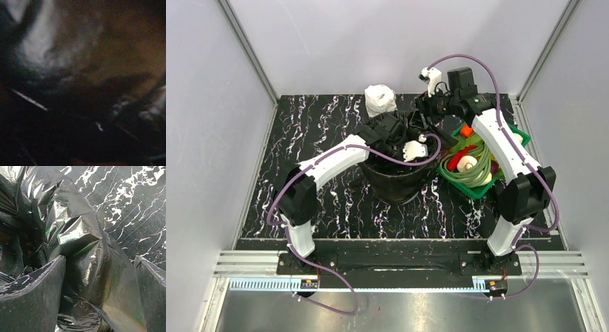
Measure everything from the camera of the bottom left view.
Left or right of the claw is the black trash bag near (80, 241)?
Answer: That's left.
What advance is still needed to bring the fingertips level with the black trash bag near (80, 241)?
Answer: 0.007 metres more.
